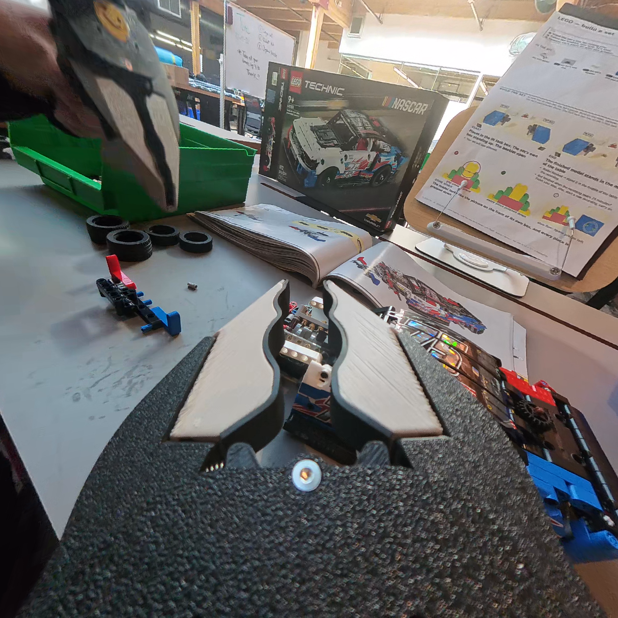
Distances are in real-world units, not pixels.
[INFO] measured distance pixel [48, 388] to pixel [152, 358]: 6 centimetres
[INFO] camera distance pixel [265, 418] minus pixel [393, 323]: -13 centimetres
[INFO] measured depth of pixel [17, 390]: 17 centimetres
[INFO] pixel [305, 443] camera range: 18 centimetres
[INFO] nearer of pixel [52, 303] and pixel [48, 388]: pixel [48, 388]
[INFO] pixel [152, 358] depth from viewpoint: 21 centimetres
